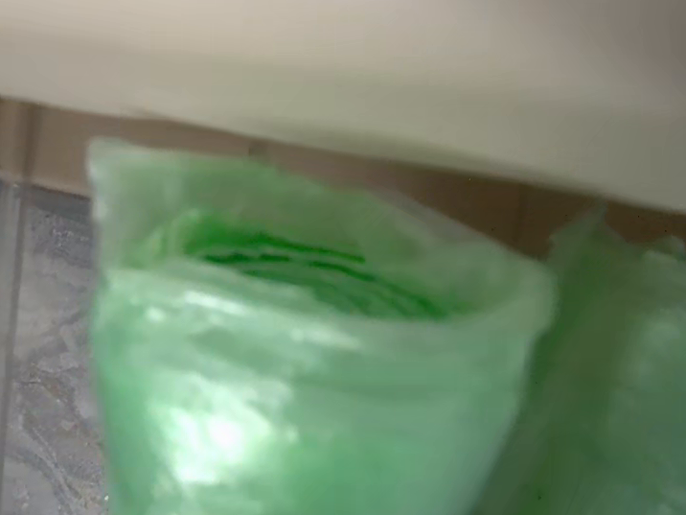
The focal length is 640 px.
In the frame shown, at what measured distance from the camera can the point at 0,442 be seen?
0.30 meters

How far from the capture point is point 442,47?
0.166 feet

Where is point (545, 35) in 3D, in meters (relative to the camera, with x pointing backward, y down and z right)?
(-0.050, -0.014, 0.014)

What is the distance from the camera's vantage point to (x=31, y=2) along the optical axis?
53 mm

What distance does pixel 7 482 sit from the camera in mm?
293

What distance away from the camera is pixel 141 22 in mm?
53

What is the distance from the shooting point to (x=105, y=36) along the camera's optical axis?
5.5 centimetres

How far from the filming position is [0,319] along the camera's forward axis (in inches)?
12.05

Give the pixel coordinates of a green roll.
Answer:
(279,477)

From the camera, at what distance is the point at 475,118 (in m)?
0.06

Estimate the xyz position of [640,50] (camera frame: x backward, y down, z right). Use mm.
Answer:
(-51, -13, 20)
